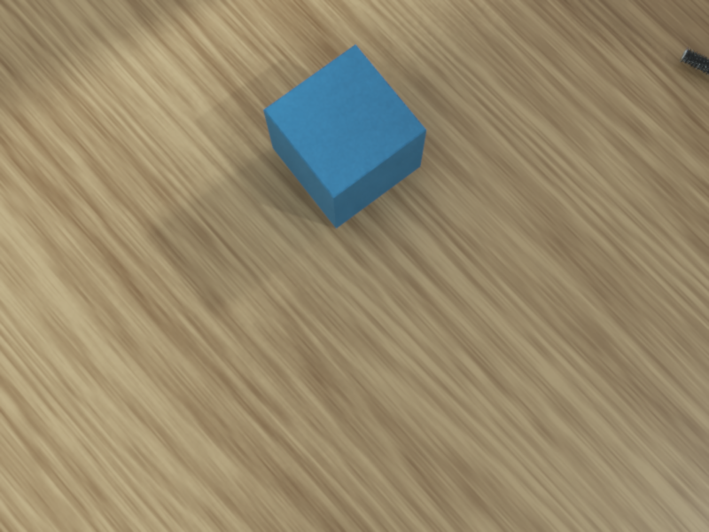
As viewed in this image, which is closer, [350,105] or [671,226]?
[350,105]

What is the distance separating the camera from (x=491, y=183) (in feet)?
0.978

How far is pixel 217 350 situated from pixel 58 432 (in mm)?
48

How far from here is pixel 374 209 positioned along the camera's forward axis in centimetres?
29.7

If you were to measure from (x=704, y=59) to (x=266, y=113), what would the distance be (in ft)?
0.424

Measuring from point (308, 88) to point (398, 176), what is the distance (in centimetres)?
3.7

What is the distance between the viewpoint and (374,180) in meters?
0.278

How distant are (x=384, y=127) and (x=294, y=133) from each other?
0.92 inches

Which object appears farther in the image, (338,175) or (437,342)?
(437,342)

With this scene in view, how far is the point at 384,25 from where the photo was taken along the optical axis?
0.310 m

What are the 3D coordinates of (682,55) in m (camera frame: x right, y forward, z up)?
(0.095, 0.301, 0.061)

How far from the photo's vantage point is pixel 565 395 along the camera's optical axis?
11.19 inches

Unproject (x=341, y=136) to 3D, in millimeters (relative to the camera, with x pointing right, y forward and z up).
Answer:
(-3, 269, 33)

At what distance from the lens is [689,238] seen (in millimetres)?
294

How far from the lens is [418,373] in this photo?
286 millimetres

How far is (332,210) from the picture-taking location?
280 millimetres

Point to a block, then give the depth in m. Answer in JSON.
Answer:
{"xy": [346, 136], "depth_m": 0.270}
